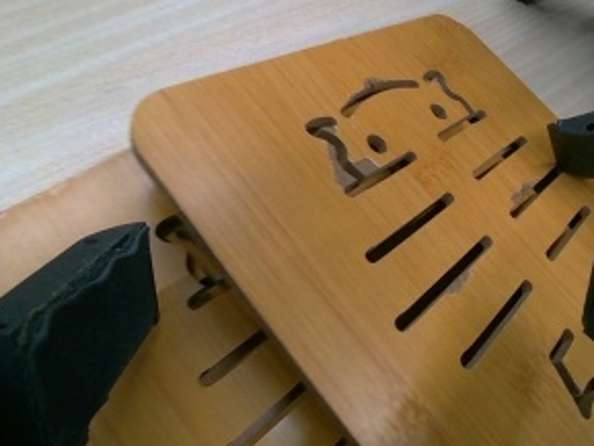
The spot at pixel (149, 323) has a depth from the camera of 8.5 cm.
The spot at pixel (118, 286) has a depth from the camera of 7.5 cm.
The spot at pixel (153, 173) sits 10.0 cm from the camera.
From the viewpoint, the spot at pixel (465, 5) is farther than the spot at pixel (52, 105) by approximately 5.5 cm.
